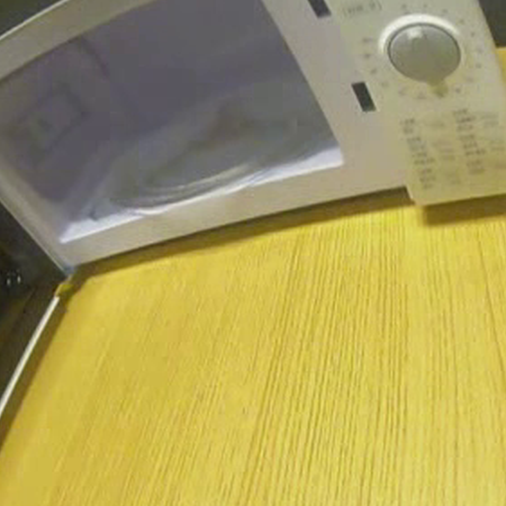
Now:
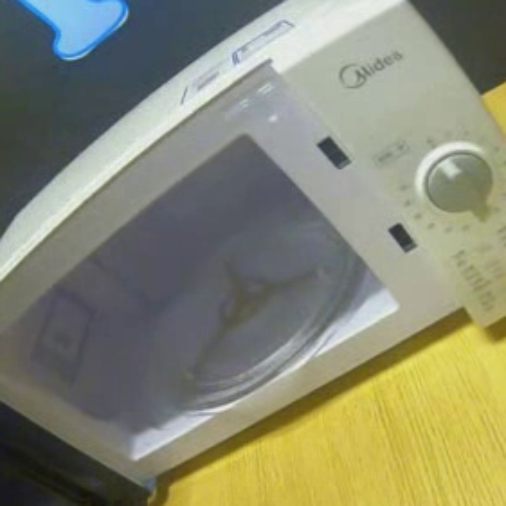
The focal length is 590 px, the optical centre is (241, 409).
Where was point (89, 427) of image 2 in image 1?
[33, 204]
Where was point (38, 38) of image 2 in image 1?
out of view
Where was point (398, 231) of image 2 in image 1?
[360, 89]
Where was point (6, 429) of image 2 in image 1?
out of view
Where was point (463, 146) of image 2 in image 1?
[436, 21]
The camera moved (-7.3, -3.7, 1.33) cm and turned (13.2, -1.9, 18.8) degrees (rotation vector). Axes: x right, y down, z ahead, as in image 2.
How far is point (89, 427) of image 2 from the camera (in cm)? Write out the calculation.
Same point in image 1: (33, 204)
Lens distortion: too large to triangulate
Depth ≈ 43.8 cm
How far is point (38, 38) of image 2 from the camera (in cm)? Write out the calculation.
Same point in image 1: out of view, so can't triangulate
Depth ≈ 56.4 cm
